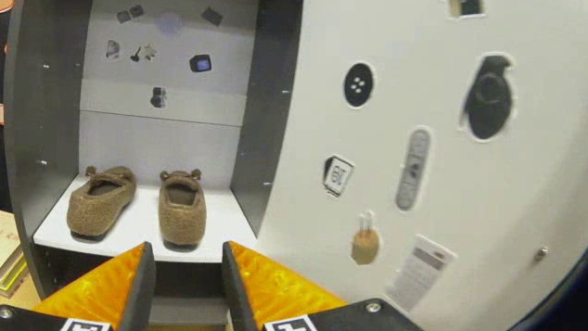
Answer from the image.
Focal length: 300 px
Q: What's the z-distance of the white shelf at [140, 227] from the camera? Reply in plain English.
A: The white shelf at [140, 227] has a depth from the camera of 407 millimeters.
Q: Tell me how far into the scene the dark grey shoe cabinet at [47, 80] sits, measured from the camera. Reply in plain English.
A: The dark grey shoe cabinet at [47, 80] has a depth from the camera of 289 millimeters.
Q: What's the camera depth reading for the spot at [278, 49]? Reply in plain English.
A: In camera coordinates, the spot at [278, 49] has a depth of 433 millimeters.
